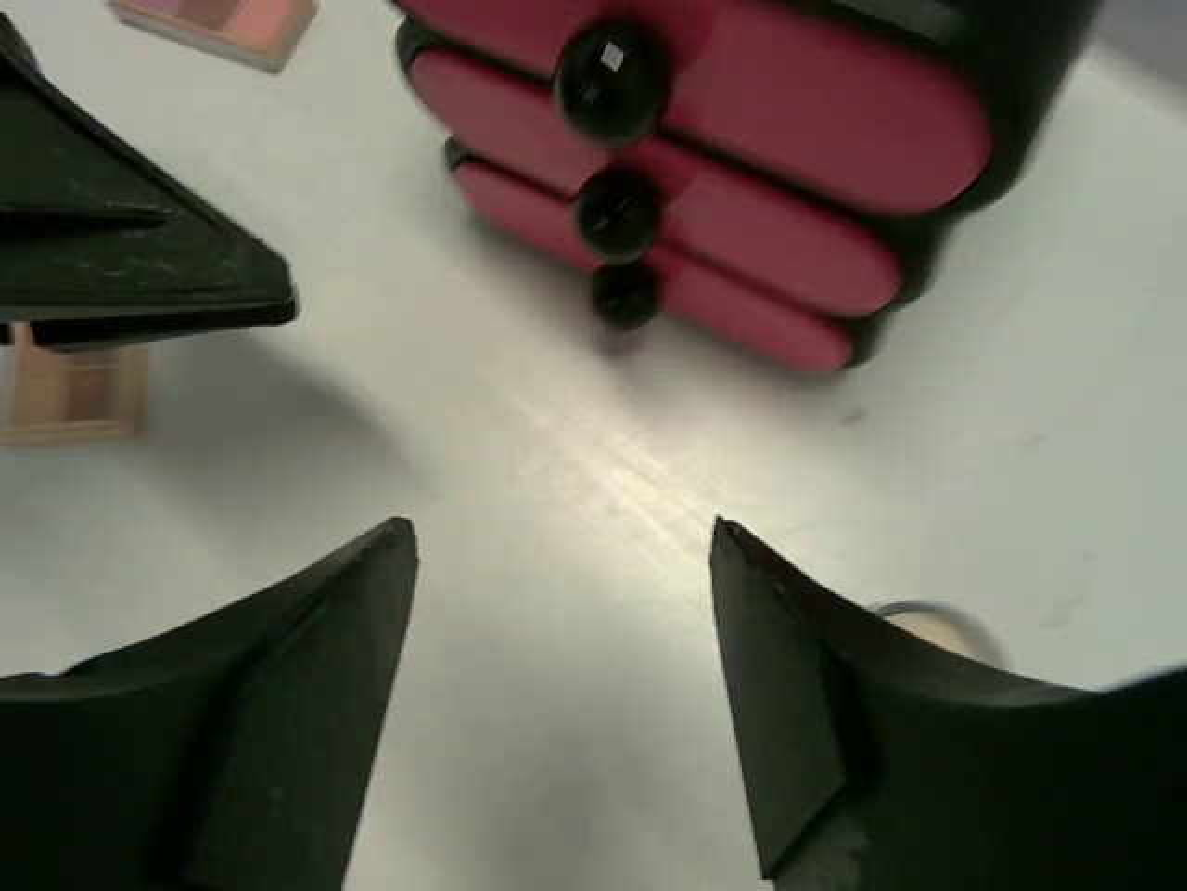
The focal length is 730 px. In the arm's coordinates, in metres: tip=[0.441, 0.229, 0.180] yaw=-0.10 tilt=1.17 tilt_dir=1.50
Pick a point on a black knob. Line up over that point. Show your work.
Black knob: pixel (612, 82)
Going straight down, the gripper lands at: (604, 603)
Offset right in the image ≈ 0.011 m
Offset up in the image ≈ 0.113 m
Image right, in the arm's axes = (cos(yaw), sin(yaw)) = (cos(-0.10), sin(-0.10)) = (0.995, -0.100)
Image up, in the arm's axes = (-sin(yaw), cos(yaw)) = (0.100, 0.995)
Move = offset right × image right + offset up × image up = 0.011 × (0.995, -0.100) + 0.113 × (0.100, 0.995) = (0.022, 0.111) m
Target = tip + move = (0.441, 0.229) + (0.022, 0.111) = (0.463, 0.340) m
Distance to move = √(0.022² + 0.111²) = 0.113 m
Lined up to begin with (within 0.02 m)? 0.113 ≥ 0.02, so no
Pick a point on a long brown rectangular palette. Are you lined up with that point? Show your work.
Long brown rectangular palette: pixel (253, 32)
Going straight down, the gripper lands at: (604, 603)
Offset right in the image ≈ -0.182 m
Offset up in the image ≈ 0.290 m
Image right, in the arm's axes = (cos(yaw), sin(yaw)) = (cos(-0.10), sin(-0.10)) = (0.995, -0.100)
Image up, in the arm's axes = (-sin(yaw), cos(yaw)) = (0.100, 0.995)
Move = offset right × image right + offset up × image up = -0.182 × (0.995, -0.100) + 0.290 × (0.100, 0.995) = (-0.152, 0.307) m
Target = tip + move = (0.441, 0.229) + (-0.152, 0.307) = (0.289, 0.536) m
Distance to move = √((-0.152)² + 0.307²) = 0.343 m
Lined up (within 0.02 m)? 0.343 ≥ 0.02, so no
